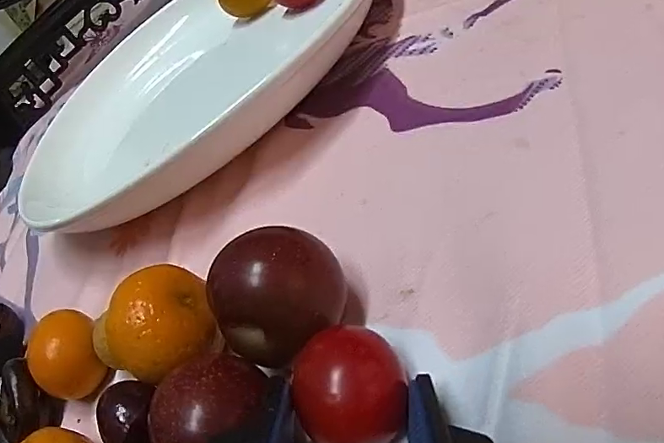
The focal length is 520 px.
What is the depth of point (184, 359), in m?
0.15
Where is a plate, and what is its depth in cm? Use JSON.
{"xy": [197, 84], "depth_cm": 29.4}
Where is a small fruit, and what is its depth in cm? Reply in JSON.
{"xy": [65, 366], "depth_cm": 17.7}
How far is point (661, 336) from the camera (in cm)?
10.6
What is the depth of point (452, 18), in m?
0.22
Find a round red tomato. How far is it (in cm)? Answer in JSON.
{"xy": [347, 374], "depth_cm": 11.5}
